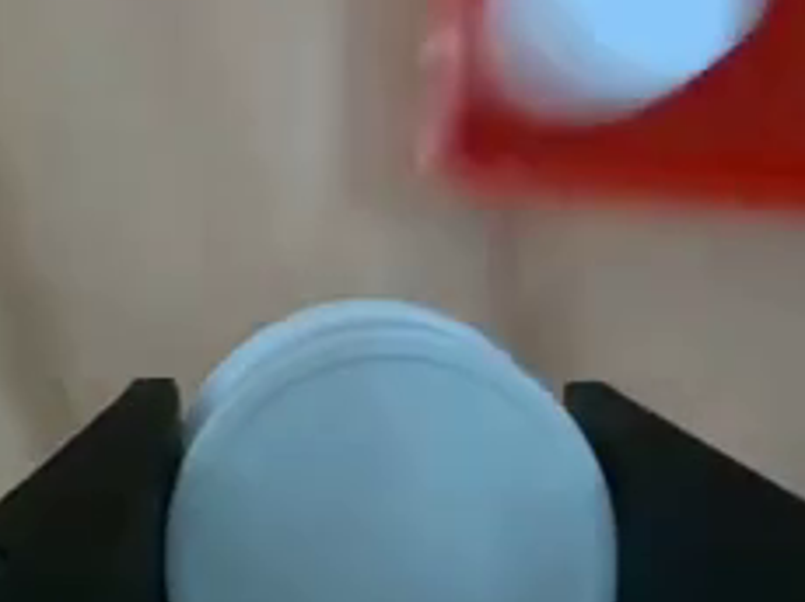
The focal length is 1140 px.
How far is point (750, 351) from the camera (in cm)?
26.0
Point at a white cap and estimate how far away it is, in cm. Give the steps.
Location: (386, 523)
Opposite edges: (169, 546), (614, 546)
Size in the image = 614 - 169 = 445 px
True size ≈ 3.4 cm
Depth = focal length * true size / size in the image = 1140 * 3.4 / 445 = 8.7 cm
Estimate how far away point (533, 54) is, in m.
0.185
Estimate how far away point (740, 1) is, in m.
0.182
